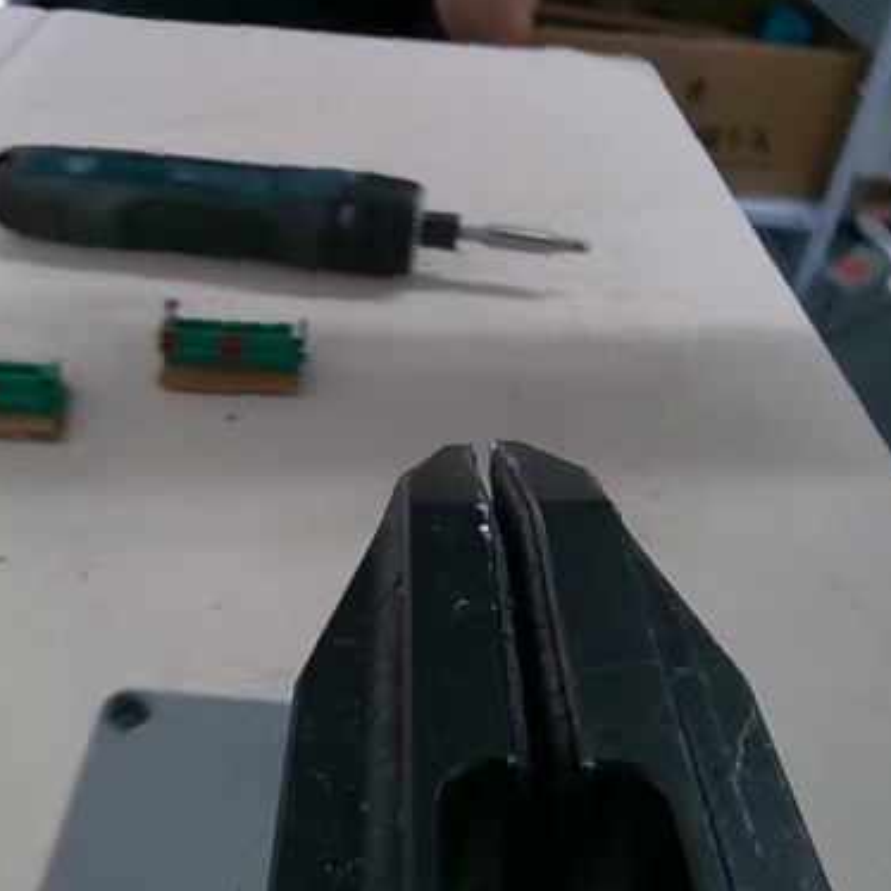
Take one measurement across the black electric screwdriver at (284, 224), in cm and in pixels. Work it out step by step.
Physical span ≈ 3.6 cm
Endpoints: (280, 263), (290, 168)
Apparent span = √((290 - 280)² + (263 - 168)²) = 96 px
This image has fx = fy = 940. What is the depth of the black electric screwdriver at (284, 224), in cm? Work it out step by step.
Depth = focal length · physical span / apparent span = 940 · 3.6 / 96 = 35.2 cm
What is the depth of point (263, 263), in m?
0.369
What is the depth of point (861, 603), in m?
0.258
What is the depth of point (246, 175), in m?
0.355
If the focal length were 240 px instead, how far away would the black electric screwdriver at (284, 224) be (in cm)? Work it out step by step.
Depth = focal length · physical span / apparent span = 240 · 3.6 / 96 = 9.0 cm
